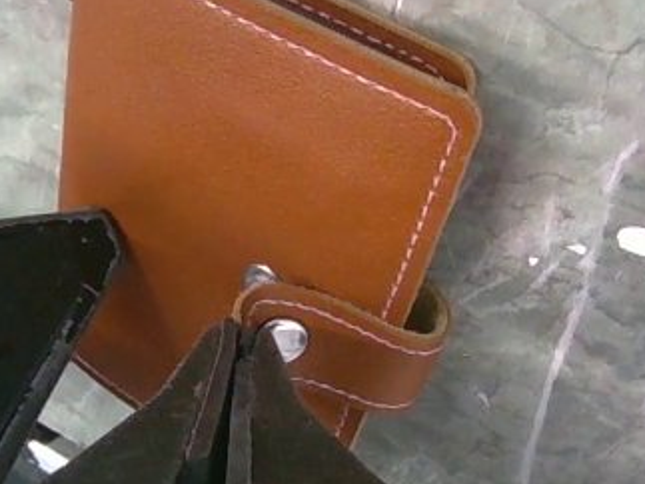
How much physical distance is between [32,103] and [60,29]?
0.073 feet

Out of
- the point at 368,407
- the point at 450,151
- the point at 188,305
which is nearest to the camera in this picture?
the point at 450,151

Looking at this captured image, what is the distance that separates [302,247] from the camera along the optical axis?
0.148 metres

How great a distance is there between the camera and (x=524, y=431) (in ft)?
0.547

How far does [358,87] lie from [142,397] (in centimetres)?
10.1

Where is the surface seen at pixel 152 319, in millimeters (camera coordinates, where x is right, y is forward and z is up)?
(-36, 182, -16)

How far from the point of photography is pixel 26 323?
0.497 feet

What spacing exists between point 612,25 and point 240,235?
70 millimetres

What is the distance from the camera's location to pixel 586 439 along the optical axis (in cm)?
16.1

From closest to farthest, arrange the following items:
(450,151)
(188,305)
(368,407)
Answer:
(450,151)
(368,407)
(188,305)

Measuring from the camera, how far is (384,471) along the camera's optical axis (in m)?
0.191

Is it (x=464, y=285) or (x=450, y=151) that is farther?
(x=464, y=285)

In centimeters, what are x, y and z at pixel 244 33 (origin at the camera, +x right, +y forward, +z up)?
(-1.2, 13.4, 3.2)

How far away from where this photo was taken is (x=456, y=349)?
0.165 metres

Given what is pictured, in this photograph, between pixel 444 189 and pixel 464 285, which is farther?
pixel 464 285

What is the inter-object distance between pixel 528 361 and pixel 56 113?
0.110 meters

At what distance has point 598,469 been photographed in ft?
0.534

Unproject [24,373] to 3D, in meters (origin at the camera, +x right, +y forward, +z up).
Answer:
(-0.052, 0.148, -0.023)

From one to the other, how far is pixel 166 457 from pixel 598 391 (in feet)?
0.307

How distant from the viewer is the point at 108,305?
0.187 metres

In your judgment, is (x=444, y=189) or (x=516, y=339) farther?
(x=516, y=339)

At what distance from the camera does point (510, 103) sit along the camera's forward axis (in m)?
0.136

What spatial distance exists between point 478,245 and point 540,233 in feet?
0.037
